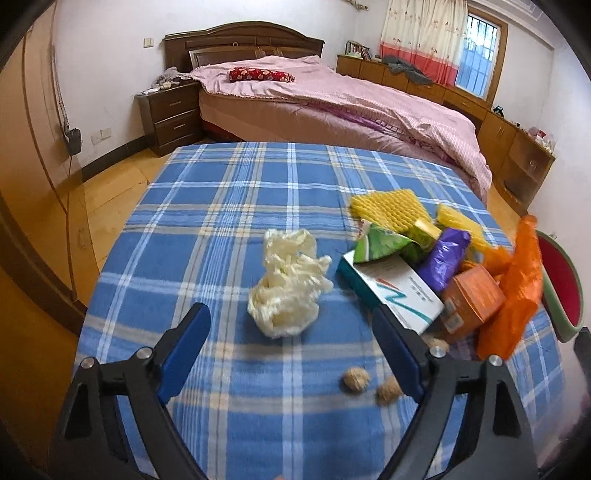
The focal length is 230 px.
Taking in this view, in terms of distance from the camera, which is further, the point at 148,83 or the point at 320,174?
the point at 148,83

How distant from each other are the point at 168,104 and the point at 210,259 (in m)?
1.627

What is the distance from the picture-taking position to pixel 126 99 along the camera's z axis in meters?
1.126

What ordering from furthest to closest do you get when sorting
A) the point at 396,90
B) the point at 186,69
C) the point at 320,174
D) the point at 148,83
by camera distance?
the point at 396,90 > the point at 186,69 > the point at 148,83 > the point at 320,174

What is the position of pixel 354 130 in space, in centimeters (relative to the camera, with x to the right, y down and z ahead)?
(25.4, -47.2, 83.7)

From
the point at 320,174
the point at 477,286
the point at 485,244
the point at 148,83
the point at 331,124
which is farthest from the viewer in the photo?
the point at 148,83

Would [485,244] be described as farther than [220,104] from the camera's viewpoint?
No

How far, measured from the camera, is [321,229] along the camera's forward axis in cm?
22.6

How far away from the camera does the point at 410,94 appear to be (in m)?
2.241

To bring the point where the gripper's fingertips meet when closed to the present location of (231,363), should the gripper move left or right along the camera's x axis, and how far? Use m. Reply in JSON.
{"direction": "left", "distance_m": 0.041}

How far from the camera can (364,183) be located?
0.970 feet

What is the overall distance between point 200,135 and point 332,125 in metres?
1.191

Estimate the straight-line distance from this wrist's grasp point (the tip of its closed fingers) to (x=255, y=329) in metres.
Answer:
0.044

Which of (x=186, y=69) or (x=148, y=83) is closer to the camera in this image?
(x=148, y=83)

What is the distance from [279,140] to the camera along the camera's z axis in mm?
1117

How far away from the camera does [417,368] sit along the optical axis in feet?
0.206

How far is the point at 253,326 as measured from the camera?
154 millimetres

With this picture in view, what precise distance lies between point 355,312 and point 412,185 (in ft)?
0.797

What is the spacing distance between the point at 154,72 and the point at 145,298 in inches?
77.87

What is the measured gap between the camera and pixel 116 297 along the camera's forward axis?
0.152 meters

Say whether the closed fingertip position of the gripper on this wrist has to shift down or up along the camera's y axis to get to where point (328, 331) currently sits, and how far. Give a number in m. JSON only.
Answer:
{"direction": "down", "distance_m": 0.029}

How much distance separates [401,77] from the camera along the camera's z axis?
7.163 feet

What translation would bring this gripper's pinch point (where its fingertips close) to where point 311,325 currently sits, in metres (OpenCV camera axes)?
(0.014, 0.024, 0.028)

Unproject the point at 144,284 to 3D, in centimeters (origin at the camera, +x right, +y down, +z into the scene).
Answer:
(-12.9, 3.5, 16.6)

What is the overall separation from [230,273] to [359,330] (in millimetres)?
113

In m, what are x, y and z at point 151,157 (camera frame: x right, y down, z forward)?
(-1.107, -0.677, 1.433)

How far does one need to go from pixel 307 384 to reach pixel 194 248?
0.150 metres
